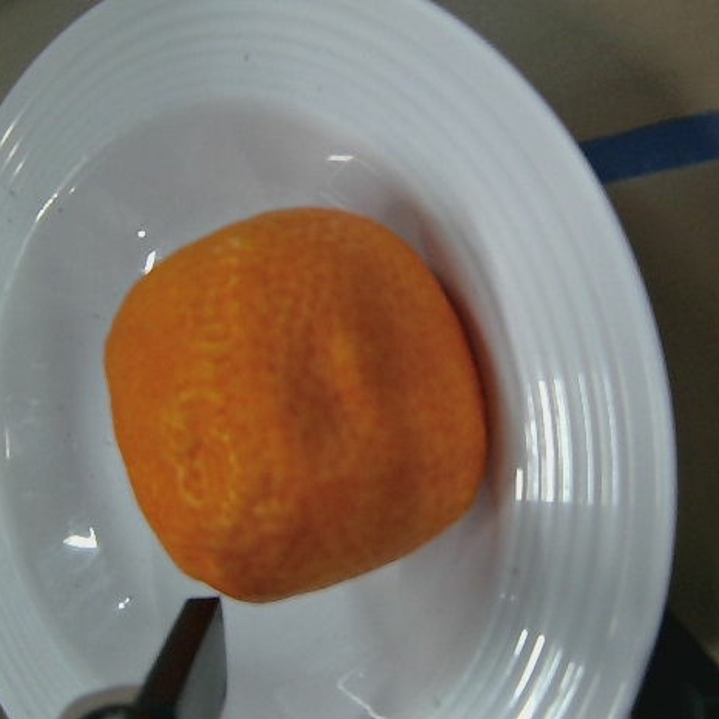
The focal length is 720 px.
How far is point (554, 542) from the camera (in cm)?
13.2
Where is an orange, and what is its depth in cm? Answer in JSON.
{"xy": [295, 392], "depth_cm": 11.2}
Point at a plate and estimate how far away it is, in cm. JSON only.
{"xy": [185, 111], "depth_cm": 17.8}
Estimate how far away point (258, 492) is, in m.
0.110
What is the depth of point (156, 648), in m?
0.203
